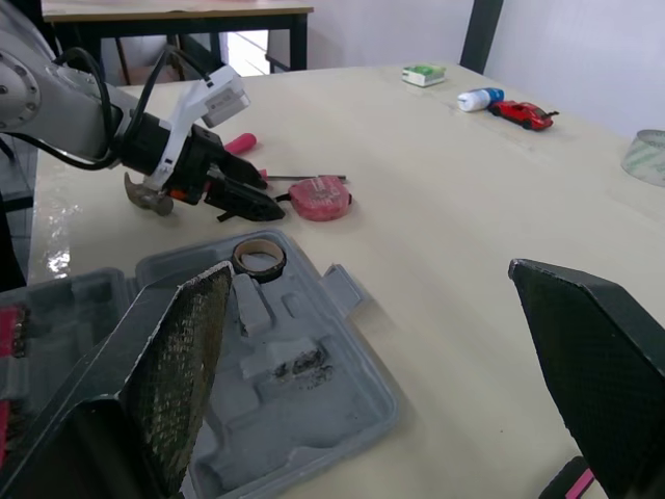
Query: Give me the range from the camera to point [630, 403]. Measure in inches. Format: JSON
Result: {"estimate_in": 2.5}
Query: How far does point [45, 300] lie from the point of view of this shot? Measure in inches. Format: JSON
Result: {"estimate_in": 11.2}
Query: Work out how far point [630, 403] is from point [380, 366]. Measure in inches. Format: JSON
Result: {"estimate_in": 8.8}
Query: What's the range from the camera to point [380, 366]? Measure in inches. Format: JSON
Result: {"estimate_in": 11.0}
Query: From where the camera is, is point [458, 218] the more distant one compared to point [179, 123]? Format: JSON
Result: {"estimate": true}
